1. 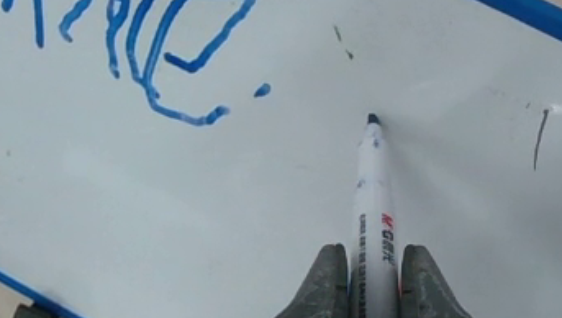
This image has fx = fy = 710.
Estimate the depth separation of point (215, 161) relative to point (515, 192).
The difference in camera distance, point (215, 161) minus point (515, 192), is 4.5 centimeters.
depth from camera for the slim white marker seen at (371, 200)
The camera's distance to the slim white marker seen at (371, 200) comes out to 15.4 centimeters.
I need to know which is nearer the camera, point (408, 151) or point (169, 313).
Measured from the camera, the closer of point (408, 151) and point (169, 313) is point (408, 151).
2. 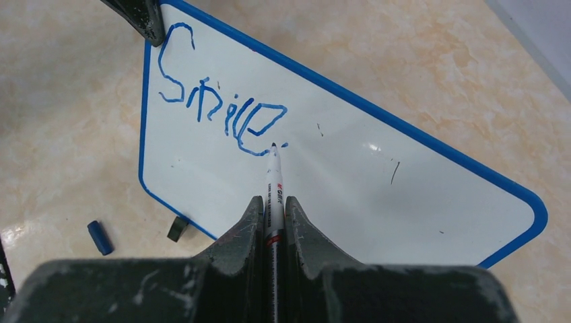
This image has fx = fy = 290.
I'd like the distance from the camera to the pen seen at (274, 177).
Seen from the camera, the pen seen at (274, 177) lies at a depth of 15.4 centimeters.
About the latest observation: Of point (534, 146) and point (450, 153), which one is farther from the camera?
Between point (450, 153) and point (534, 146), the object deeper in the scene is point (534, 146).
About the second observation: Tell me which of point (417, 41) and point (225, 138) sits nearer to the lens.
Of point (417, 41) and point (225, 138), nearest the camera position is point (225, 138).
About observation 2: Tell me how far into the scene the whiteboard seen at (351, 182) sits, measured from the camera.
The camera is separated from the whiteboard seen at (351, 182) by 21.7 centimeters.
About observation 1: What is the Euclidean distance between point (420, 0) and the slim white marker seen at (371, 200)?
distance from point (420, 0) to the slim white marker seen at (371, 200) is roughly 5.9 centimeters
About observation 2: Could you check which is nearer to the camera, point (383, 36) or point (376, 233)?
From the camera's viewpoint, the closer of point (383, 36) and point (376, 233) is point (376, 233).
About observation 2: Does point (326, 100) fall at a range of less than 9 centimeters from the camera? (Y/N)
N.
